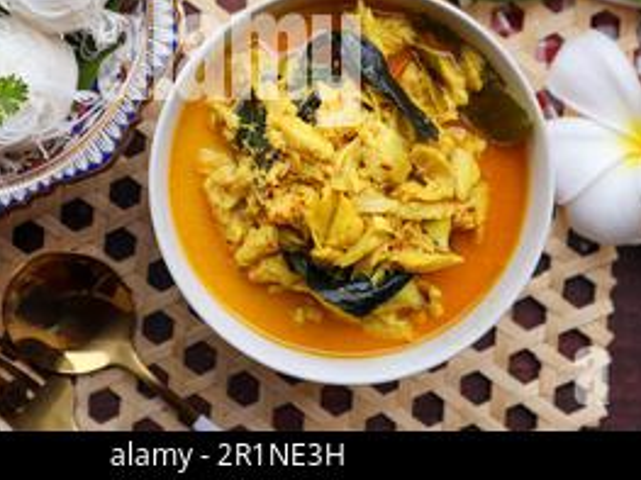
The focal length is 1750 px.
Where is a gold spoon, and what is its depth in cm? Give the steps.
Position in the image: (81, 322)
Edges: (15, 274), (218, 430)
Size in the image = sqrt((218 - 15)^2 + (430 - 274)^2) = 256 px
Actual size ≈ 10.0 cm
Distance from the camera = focal length * actual size / size in the image = 1750 * 10.0 / 256 = 68.4 cm
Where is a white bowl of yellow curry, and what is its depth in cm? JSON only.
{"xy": [352, 181], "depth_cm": 62.8}
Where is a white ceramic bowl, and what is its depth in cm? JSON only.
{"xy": [413, 352], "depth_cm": 64.3}
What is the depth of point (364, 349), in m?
0.652
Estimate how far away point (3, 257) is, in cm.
69.2
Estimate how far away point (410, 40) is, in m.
0.647
